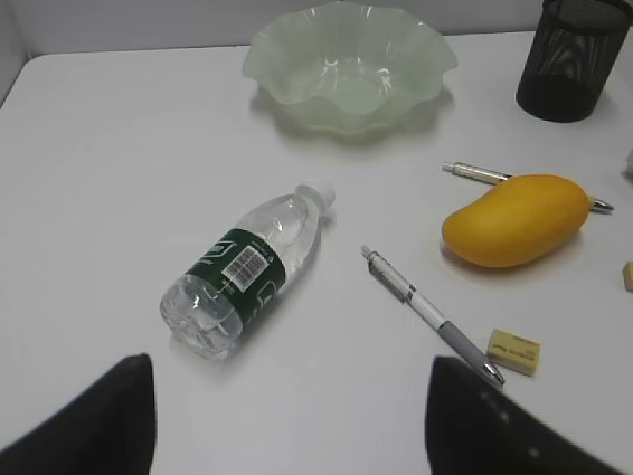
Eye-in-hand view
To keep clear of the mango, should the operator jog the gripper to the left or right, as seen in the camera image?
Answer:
left
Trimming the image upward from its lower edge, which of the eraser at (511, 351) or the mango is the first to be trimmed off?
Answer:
the eraser
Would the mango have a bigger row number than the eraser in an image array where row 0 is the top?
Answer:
no
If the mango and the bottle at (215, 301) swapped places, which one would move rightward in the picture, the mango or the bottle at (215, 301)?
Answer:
the bottle
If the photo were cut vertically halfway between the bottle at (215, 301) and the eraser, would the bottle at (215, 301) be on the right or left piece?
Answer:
left
